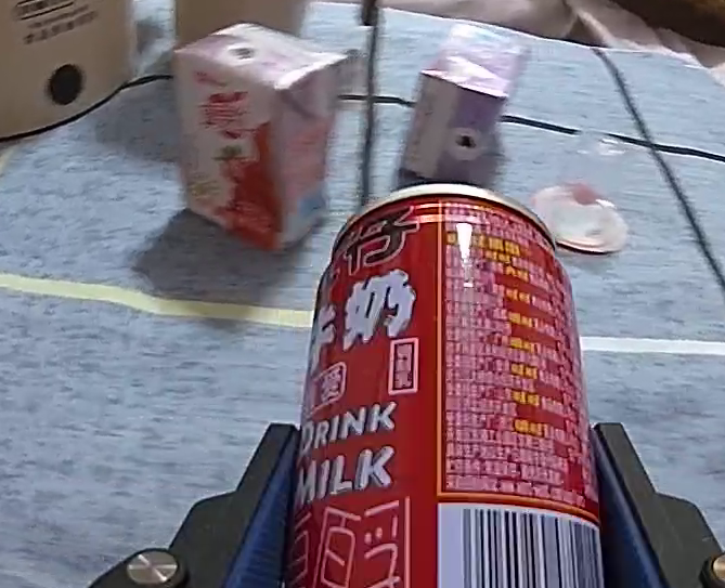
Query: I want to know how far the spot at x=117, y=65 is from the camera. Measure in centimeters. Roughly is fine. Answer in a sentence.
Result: From the lens, the spot at x=117, y=65 is about 32 centimeters away.
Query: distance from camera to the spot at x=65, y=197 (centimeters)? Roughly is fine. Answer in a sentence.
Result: The range from the camera to the spot at x=65, y=197 is 26 centimeters.
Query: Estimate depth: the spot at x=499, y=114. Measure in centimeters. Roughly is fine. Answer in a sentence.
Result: The depth of the spot at x=499, y=114 is 26 centimeters.
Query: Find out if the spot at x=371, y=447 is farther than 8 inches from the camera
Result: no
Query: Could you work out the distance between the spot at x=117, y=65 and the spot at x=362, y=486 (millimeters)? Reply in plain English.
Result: Straight-line distance, the spot at x=117, y=65 to the spot at x=362, y=486: 299 millimeters.
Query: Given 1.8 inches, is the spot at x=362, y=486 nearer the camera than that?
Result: no
